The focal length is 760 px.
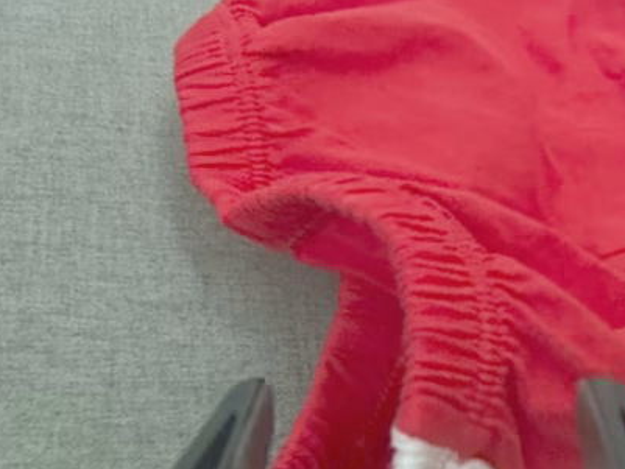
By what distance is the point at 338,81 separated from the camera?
214 mm

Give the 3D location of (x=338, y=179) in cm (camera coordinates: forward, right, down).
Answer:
(16.7, 0.6, -1.1)

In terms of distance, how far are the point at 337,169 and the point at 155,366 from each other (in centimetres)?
6.1

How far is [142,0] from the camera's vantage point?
299 millimetres

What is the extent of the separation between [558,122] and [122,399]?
15.5cm

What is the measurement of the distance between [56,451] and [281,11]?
0.14 m

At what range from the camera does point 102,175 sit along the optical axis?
0.21 m

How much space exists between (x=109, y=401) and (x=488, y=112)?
127 millimetres

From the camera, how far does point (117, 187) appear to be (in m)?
0.21

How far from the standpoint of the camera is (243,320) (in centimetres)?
18.2

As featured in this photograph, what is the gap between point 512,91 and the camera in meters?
0.23

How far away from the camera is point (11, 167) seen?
0.21 meters

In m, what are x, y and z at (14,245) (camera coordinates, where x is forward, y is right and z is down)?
(0.188, -0.068, 0.003)

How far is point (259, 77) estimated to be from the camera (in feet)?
0.68

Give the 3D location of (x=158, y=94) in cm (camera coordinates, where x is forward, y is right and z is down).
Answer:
(24.7, -4.5, -4.1)

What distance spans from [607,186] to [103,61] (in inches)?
6.24

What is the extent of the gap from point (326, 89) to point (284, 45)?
16 mm

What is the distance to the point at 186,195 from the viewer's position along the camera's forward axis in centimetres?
21.2
